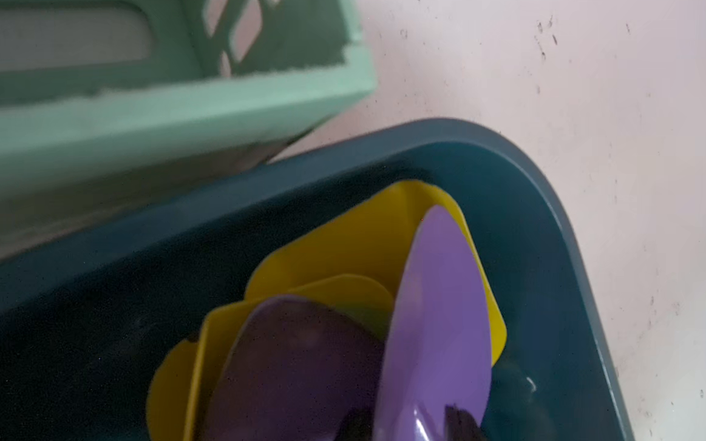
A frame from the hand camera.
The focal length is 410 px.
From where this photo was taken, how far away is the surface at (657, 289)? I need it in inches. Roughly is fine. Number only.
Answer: 11
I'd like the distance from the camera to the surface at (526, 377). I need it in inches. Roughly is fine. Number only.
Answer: 6
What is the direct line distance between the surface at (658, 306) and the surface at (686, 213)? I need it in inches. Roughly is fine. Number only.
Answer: 4
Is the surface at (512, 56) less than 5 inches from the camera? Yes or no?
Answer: No.
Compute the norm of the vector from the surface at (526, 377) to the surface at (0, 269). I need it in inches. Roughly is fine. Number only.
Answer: 6
